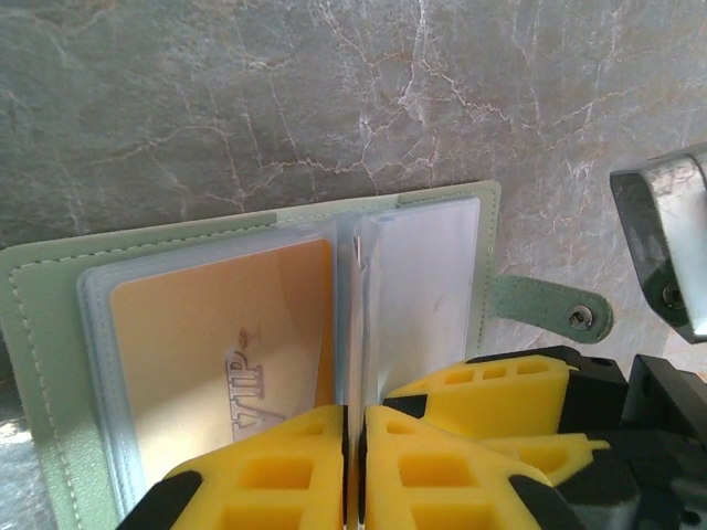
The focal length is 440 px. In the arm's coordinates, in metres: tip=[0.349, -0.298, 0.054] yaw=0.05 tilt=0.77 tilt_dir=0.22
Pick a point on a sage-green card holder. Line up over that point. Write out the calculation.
Sage-green card holder: pixel (44, 332)
Where the gripper would land: (267, 366)
Offset right in the image ~ -0.046 m
Offset up in the image ~ 0.024 m
Image right, in the arm's axes = (cos(yaw), sin(yaw)) = (cos(0.05), sin(0.05)) = (0.999, 0.050)
Image up, in the arm's axes = (-sin(yaw), cos(yaw)) = (-0.050, 0.999)
Move = offset right * image right + offset up * image up = -0.046 * (0.999, 0.050) + 0.024 * (-0.050, 0.999) = (-0.047, 0.022) m
New position = tip + move = (0.349, -0.298) + (-0.047, 0.022) = (0.302, -0.276) m
Distance to move = sqrt((-0.047)**2 + 0.022**2) = 0.052 m
Lined up before moving (within 0.02 m)? 0.052 >= 0.02, so no
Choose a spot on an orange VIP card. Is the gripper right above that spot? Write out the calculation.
Orange VIP card: pixel (222, 353)
Where the gripper would land: (267, 366)
Offset right in the image ~ -0.013 m
Offset up in the image ~ 0.008 m
Image right, in the arm's axes = (cos(yaw), sin(yaw)) = (cos(0.05), sin(0.05)) = (0.999, 0.050)
Image up, in the arm's axes = (-sin(yaw), cos(yaw)) = (-0.050, 0.999)
Move = offset right * image right + offset up * image up = -0.013 * (0.999, 0.050) + 0.008 * (-0.050, 0.999) = (-0.013, 0.007) m
New position = tip + move = (0.349, -0.298) + (-0.013, 0.007) = (0.336, -0.291) m
Distance to move = sqrt((-0.013)**2 + 0.007**2) = 0.015 m
Lined up (within 0.02 m)? 0.015 < 0.02, so yes
